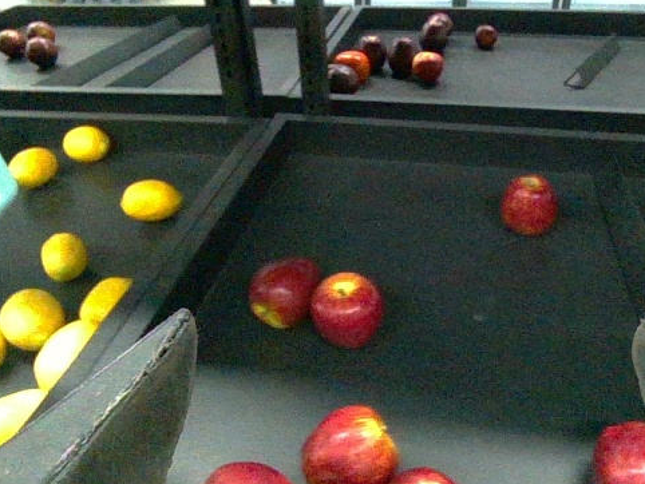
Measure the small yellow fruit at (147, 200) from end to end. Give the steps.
Actual span ≈ 8.7 cm
Endpoints: (122, 200), (181, 200)
Span in pixels = 181 - 122 = 59 px
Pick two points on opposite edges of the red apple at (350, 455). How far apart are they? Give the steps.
Actual span ≈ 8.0 cm
Endpoints: (305, 478), (390, 436)
Span in pixels = √((390 - 305)² + (478 - 436)²) = 95 px
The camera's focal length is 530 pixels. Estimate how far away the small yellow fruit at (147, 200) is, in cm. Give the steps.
Distance = focal length · actual span / span in pixels = 530 · 8.7 / 59 = 78.2 cm
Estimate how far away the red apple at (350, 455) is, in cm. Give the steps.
Distance = focal length · actual span / span in pixels = 530 · 8.0 / 95 = 44.6 cm
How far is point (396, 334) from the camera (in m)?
0.638
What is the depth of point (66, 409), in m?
0.071
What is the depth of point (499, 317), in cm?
66.0
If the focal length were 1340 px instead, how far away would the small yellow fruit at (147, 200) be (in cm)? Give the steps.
Distance = focal length · actual span / span in pixels = 1340 · 8.7 / 59 = 197.6 cm
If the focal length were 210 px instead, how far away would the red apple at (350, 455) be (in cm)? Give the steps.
Distance = focal length · actual span / span in pixels = 210 · 8.0 / 95 = 17.7 cm
